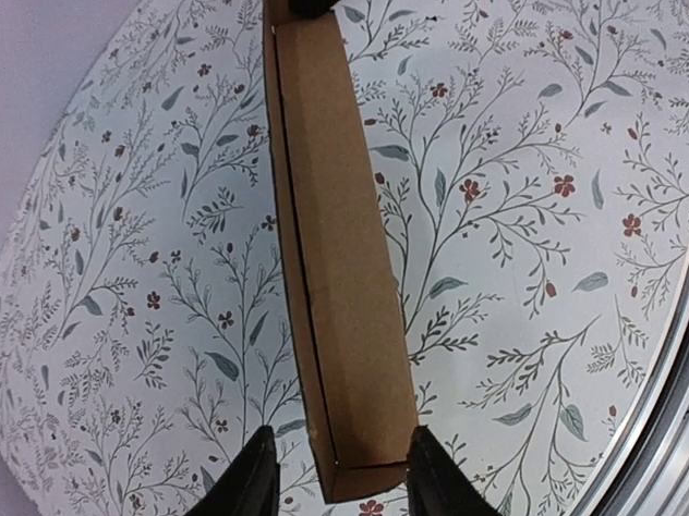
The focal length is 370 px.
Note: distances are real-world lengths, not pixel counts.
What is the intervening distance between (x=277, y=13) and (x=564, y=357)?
0.879ft

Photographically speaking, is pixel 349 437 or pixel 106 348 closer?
pixel 349 437

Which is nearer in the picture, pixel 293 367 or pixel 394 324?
pixel 394 324

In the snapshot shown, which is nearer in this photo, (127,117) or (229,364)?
(229,364)

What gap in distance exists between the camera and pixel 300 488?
0.807ft

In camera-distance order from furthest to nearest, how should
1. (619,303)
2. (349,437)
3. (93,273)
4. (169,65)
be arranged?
1. (169,65)
2. (93,273)
3. (619,303)
4. (349,437)

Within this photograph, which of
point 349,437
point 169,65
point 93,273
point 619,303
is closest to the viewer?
point 349,437

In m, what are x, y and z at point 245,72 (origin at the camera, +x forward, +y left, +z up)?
(0.318, 0.094, 0.178)

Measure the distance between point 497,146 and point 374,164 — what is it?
3.74 inches

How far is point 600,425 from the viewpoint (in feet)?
0.671

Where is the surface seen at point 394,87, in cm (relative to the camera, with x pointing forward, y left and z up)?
(28.0, -4.1, 13.9)

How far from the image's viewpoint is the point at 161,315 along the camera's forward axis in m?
0.296

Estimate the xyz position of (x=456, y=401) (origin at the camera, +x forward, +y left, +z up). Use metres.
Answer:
(0.233, -0.076, -0.098)

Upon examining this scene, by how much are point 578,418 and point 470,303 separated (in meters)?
0.119

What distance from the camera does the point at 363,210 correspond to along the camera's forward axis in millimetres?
131

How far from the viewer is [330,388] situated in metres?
0.121

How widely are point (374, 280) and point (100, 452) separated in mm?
365

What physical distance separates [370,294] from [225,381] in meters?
0.198

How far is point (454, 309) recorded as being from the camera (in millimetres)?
244

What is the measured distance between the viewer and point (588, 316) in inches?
8.68

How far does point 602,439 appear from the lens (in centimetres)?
20.2

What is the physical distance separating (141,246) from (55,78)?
30.8 cm

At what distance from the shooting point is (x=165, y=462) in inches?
10.79
